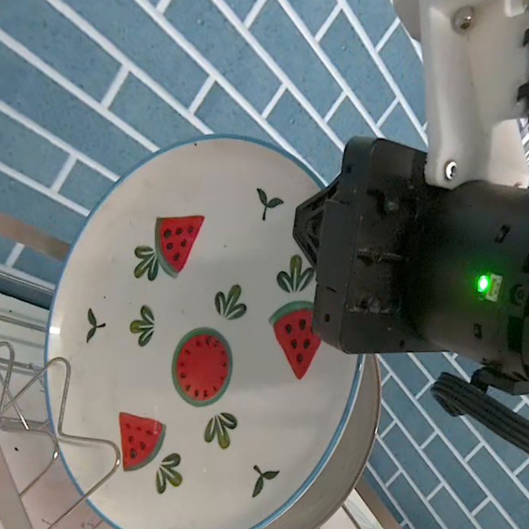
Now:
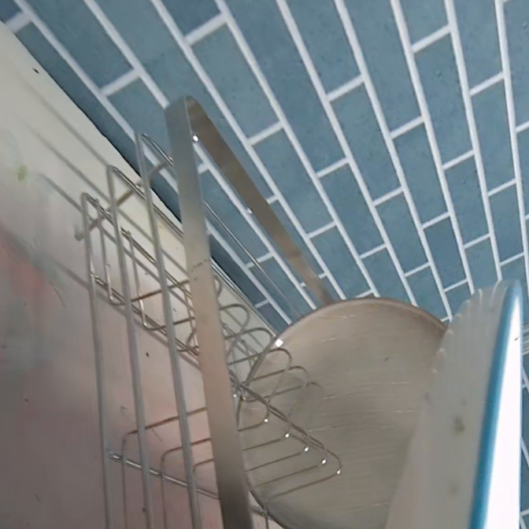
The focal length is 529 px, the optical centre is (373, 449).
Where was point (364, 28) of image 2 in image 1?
[97, 15]
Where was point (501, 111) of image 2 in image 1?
[291, 28]
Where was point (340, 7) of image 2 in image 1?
[59, 5]
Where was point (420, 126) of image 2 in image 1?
[214, 87]
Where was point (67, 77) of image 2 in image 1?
out of view
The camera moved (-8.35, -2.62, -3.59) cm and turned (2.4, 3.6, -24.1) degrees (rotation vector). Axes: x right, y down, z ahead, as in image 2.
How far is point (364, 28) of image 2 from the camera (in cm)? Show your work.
Match in image 1: (97, 15)
Lens distortion: small, but non-square pixels can throw off triangulation
Depth ≈ 43.7 cm
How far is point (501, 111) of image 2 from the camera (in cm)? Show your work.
Match in image 1: (291, 28)
Lens distortion: small, but non-square pixels can throw off triangulation
Depth ≈ 53.2 cm
